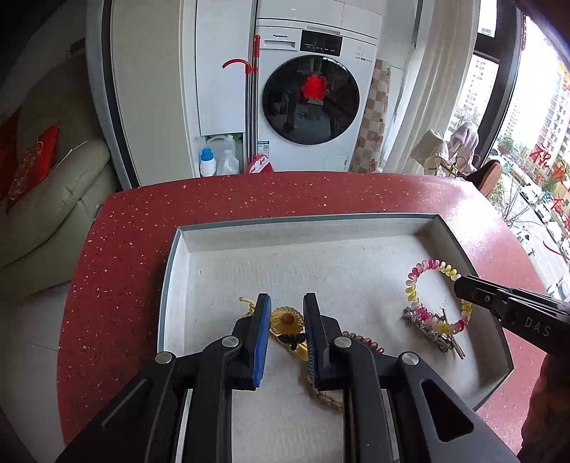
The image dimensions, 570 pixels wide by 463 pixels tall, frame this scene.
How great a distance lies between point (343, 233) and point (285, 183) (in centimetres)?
12.0

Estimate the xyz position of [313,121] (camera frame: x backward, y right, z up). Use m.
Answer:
(-1.002, 0.134, 0.624)

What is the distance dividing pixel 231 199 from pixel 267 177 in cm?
6.7

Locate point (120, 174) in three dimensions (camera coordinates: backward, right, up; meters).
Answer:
(-0.715, -0.721, 0.298)

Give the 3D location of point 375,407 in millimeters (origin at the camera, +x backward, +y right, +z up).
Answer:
(-44, 24, -45)

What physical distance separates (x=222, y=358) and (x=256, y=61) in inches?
35.51

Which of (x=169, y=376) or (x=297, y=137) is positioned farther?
(x=297, y=137)

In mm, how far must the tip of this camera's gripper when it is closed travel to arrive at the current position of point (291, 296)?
52

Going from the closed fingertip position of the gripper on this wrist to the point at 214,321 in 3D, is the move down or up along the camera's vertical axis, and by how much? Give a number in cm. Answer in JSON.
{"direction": "down", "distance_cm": 2.8}

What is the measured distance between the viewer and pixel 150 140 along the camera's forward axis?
0.64 metres

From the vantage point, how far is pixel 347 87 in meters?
0.87

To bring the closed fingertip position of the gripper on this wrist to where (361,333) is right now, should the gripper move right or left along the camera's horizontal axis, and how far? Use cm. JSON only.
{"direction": "right", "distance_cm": 6.1}

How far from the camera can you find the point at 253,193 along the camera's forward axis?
0.28 m

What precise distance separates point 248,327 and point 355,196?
0.25 m

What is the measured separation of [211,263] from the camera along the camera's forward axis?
7.72 inches

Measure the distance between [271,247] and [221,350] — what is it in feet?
0.48

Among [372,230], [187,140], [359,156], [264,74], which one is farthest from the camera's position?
[359,156]

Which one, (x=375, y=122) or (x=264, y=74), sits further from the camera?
(x=375, y=122)

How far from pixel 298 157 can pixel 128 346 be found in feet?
3.89

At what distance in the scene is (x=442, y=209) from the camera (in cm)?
29.6

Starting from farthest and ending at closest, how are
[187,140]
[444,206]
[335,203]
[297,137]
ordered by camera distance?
[297,137] > [187,140] > [444,206] > [335,203]

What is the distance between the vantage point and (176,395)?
5.3 cm

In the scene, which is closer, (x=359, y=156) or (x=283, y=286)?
(x=283, y=286)

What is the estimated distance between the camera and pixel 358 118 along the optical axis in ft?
3.34

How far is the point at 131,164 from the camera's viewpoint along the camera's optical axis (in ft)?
2.27

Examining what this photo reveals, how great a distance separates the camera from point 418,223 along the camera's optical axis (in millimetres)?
231

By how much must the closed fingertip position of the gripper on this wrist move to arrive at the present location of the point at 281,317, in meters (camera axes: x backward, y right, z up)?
(0.010, -0.003, -0.007)
